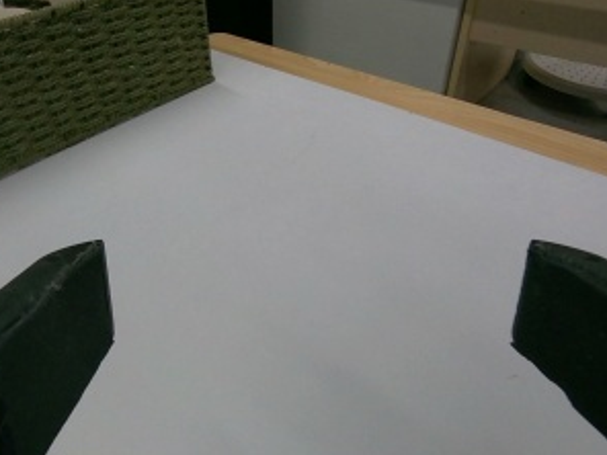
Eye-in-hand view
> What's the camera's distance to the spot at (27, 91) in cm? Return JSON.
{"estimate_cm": 37}
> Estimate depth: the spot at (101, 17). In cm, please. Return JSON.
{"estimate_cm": 39}
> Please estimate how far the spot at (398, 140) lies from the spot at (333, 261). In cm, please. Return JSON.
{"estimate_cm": 17}
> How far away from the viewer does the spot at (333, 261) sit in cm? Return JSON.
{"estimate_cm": 30}
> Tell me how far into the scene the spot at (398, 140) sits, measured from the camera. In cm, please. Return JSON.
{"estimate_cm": 41}
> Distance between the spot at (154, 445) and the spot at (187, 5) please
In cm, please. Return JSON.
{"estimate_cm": 41}
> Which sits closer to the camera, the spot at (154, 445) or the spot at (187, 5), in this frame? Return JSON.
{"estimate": "spot at (154, 445)"}
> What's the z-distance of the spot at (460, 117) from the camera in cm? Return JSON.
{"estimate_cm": 48}
